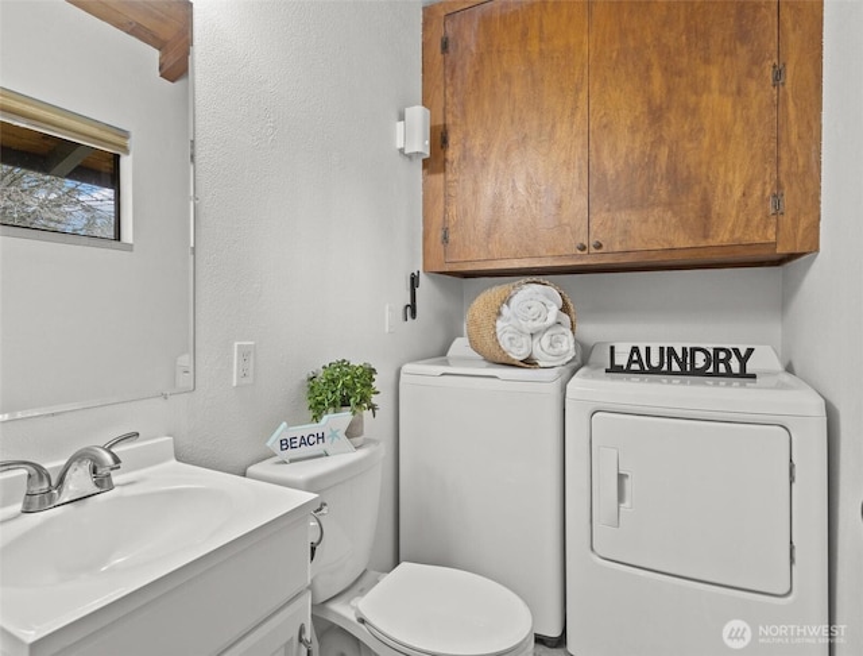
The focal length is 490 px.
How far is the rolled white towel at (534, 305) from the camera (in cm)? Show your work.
Endpoints: (500, 308), (562, 308)
Physical span ~ 22.1 cm
Apparent span = 562 - 500 = 62 px
Distance from the camera = focal length * physical span / apparent span = 490 * 22.1 / 62 = 174.7 cm
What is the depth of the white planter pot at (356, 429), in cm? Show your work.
Endpoints: (356, 411), (355, 448)
Physical span ~ 10.9 cm
Apparent span = sqrt((356 - 355)**2 + (448 - 411)**2) = 37 px
Distance from the camera = focal length * physical span / apparent span = 490 * 10.9 / 37 = 144.4 cm
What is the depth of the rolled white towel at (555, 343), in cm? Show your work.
Endpoints: (559, 313), (559, 366)
Physical span ~ 19.3 cm
Apparent span = 366 - 313 = 53 px
Distance from the camera = focal length * physical span / apparent span = 490 * 19.3 / 53 = 178.4 cm
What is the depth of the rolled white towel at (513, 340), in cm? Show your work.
Endpoints: (496, 328), (531, 353)
Physical span ~ 15.8 cm
Apparent span = sqrt((531 - 496)**2 + (353 - 328)**2) = 43 px
Distance from the camera = focal length * physical span / apparent span = 490 * 15.8 / 43 = 180.0 cm
